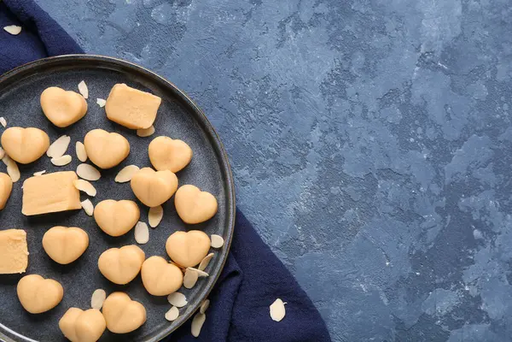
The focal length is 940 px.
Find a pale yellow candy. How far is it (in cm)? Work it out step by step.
Pixel: (50, 193)
Opposite edges: (23, 199), (78, 189)
Apparent size = √((78 - 23)² + (199 - 189)²) = 56 px
True size ≈ 3.9 cm
Distance from the camera = focal length · true size / apparent size = 940 · 3.9 / 56 = 65.5 cm
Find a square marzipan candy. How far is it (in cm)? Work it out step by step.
Pixel: (131, 107)
Opposite edges: (107, 100), (155, 114)
Apparent size = √((155 - 107)² + (114 - 100)²) = 50 px
True size ≈ 3.6 cm
Distance from the camera = focal length · true size / apparent size = 940 · 3.6 / 50 = 67.7 cm
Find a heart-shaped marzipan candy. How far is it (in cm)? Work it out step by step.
Pixel: (154, 185)
Opposite edges: (130, 185), (177, 186)
Apparent size = √((177 - 130)² + (186 - 185)²) = 47 px
True size ≈ 3.3 cm
Distance from the camera = focal length · true size / apparent size = 940 · 3.3 / 47 = 66.0 cm
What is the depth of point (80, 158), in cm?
66.7
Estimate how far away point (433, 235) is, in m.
0.717
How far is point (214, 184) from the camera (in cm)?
67.8
